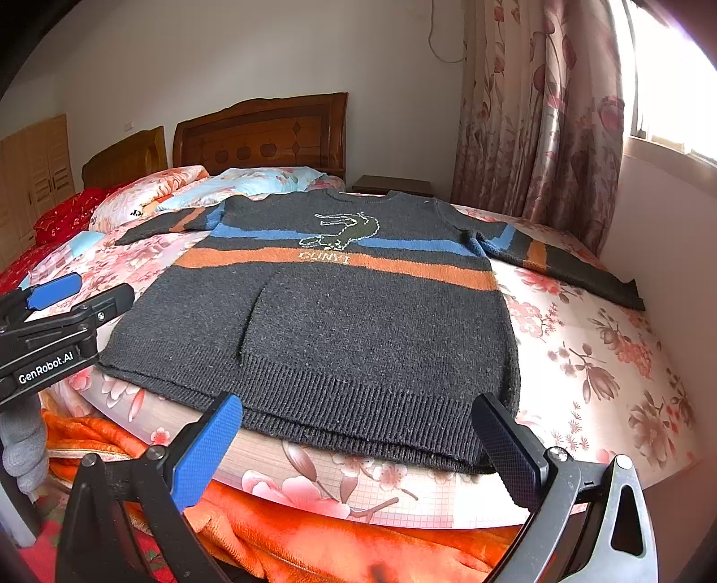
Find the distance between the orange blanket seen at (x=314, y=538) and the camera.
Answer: 106 mm.
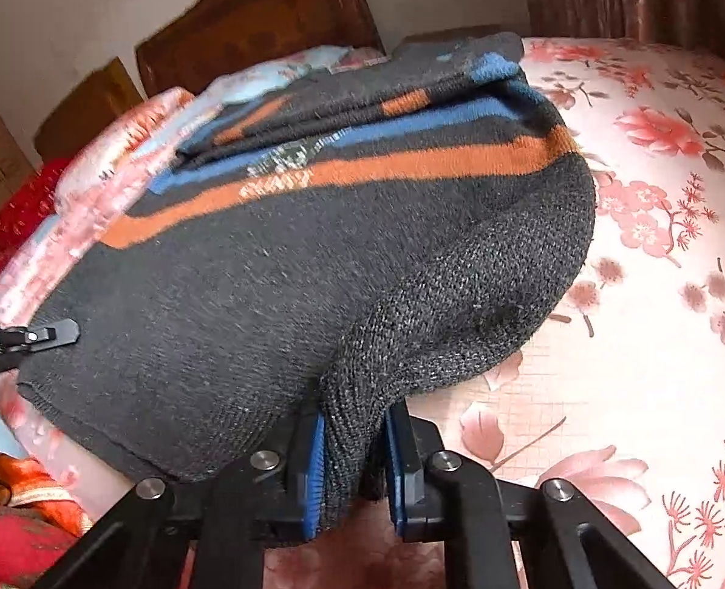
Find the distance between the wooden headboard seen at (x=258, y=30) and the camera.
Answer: 1442 mm.
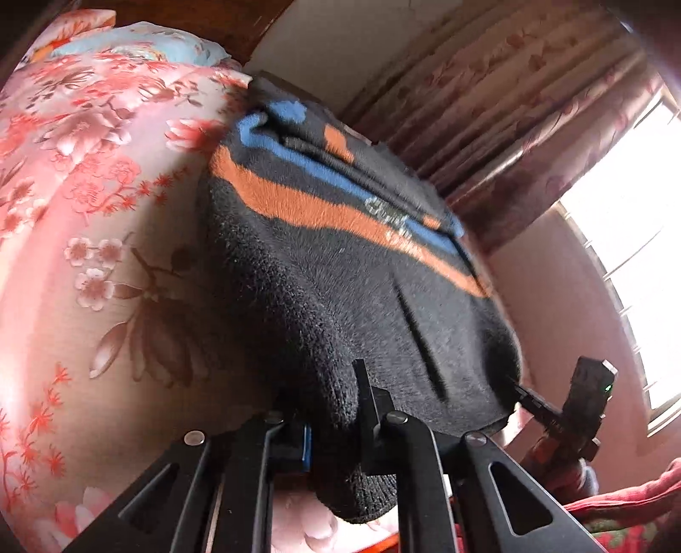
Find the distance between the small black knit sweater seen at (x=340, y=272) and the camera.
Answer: 180 mm.
